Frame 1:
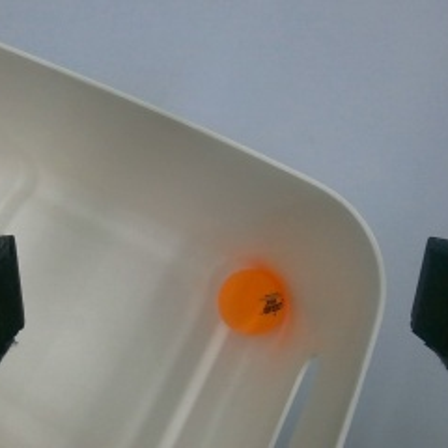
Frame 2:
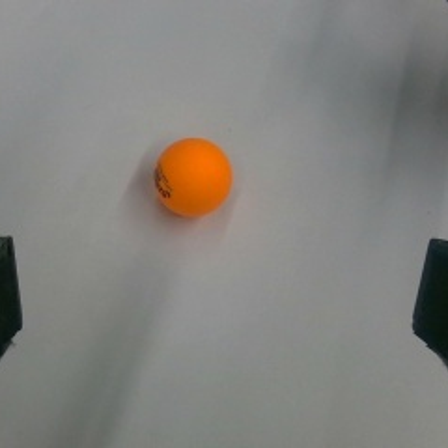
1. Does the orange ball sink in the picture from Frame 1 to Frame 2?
No.
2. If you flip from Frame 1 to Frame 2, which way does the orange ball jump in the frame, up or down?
Up.
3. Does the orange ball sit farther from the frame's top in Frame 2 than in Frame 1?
No.
